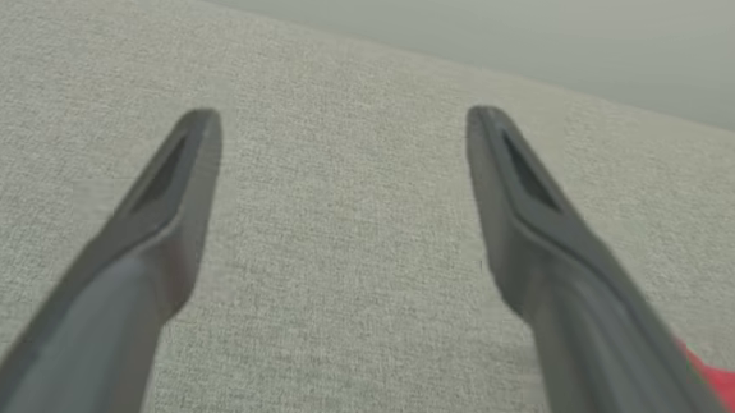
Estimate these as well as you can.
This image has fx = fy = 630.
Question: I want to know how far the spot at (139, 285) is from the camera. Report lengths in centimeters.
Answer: approx. 7.5 centimeters

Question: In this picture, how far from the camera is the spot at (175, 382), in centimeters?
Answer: approx. 22.8 centimeters

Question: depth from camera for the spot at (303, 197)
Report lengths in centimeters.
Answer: approx. 30.7 centimeters

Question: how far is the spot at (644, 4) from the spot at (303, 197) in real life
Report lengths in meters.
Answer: approx. 0.570 meters

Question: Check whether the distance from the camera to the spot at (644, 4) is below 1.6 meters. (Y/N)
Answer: Y

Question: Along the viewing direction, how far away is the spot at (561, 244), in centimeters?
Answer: approx. 8.1 centimeters

